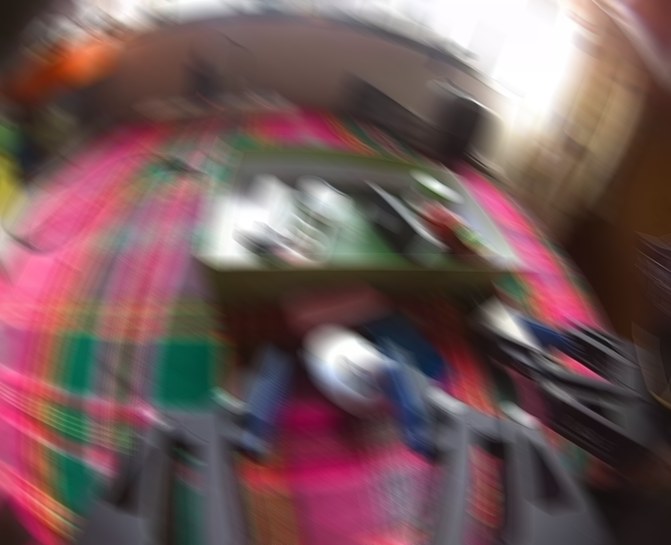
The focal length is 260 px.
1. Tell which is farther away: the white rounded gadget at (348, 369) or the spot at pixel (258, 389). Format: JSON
{"answer": "white rounded gadget at (348, 369)"}
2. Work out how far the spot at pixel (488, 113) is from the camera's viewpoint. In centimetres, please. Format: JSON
{"answer_cm": 30.7}
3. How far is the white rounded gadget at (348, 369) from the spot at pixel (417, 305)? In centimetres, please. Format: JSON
{"answer_cm": 8.4}
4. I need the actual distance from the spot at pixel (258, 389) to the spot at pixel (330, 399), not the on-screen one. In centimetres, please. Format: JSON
{"answer_cm": 3.8}
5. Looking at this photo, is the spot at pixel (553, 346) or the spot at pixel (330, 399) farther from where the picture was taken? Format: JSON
{"answer": "spot at pixel (553, 346)"}
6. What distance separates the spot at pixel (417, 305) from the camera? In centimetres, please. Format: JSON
{"answer_cm": 16.9}
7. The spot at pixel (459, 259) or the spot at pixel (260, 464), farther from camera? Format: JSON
{"answer": "spot at pixel (459, 259)"}
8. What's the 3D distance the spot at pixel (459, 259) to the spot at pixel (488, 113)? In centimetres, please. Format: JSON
{"answer_cm": 33.2}
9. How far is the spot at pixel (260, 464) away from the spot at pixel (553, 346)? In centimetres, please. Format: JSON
{"answer_cm": 19.8}
